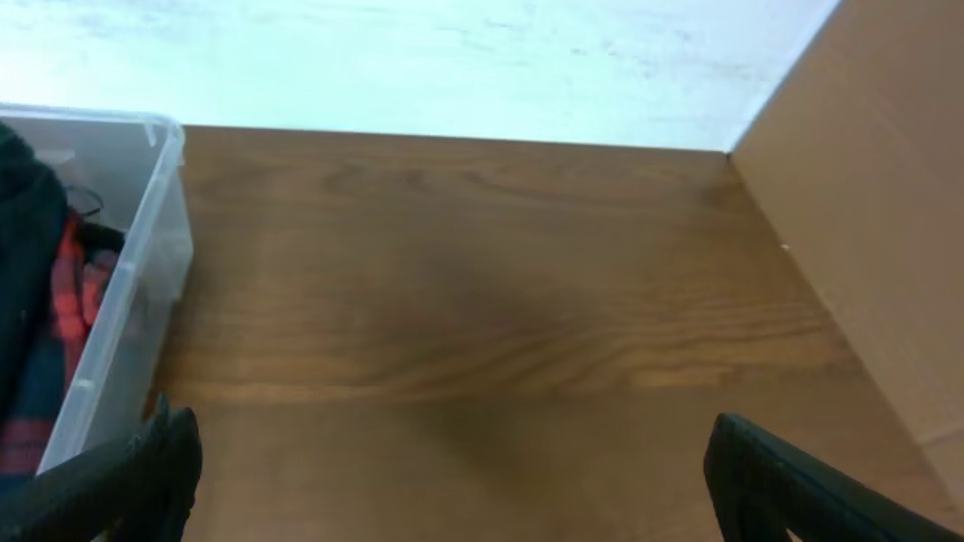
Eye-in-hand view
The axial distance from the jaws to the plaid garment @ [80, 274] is 230 mm.
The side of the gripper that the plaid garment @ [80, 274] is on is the left.
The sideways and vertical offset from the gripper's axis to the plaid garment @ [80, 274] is 246 mm left and 75 mm down.
